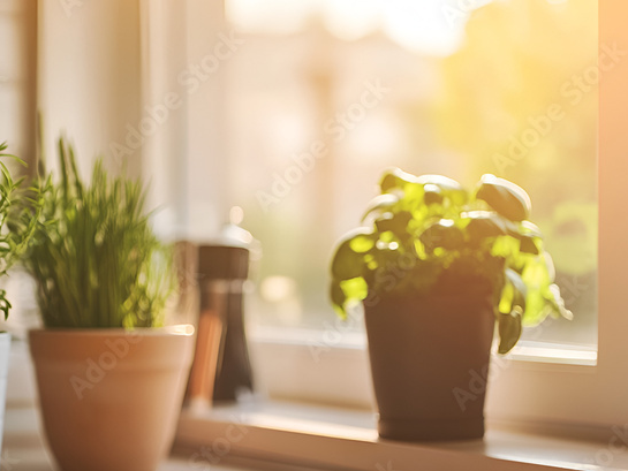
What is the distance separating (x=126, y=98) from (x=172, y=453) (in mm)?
532

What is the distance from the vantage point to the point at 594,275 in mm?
1157

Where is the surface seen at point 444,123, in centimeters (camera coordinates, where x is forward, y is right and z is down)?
(135, 17, -15)

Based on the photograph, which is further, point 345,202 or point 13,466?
point 345,202

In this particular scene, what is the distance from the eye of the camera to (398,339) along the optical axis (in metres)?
1.06

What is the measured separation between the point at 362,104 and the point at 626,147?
46 centimetres

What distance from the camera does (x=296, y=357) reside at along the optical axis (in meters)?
1.45

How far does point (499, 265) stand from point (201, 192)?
2.14ft

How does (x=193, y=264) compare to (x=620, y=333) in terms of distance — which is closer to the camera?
(x=620, y=333)

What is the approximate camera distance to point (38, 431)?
1358mm

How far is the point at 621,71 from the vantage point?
1.08 metres

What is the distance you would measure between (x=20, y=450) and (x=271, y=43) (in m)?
0.72

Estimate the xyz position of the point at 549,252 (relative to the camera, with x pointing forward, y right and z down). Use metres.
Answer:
(1.20, 0.27, 0.02)

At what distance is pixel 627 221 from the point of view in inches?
42.4

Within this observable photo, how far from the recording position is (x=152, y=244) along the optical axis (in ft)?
3.92

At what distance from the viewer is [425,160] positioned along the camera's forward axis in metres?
1.37

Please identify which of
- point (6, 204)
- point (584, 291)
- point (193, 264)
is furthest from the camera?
point (193, 264)

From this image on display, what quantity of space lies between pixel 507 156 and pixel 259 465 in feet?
1.58

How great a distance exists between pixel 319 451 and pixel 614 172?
0.44m

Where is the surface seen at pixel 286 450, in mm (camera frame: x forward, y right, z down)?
(1186, -32, 252)

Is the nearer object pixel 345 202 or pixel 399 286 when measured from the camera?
pixel 399 286

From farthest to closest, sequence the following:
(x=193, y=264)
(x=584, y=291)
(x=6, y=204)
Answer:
(x=193, y=264), (x=584, y=291), (x=6, y=204)

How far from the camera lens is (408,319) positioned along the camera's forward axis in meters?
1.05
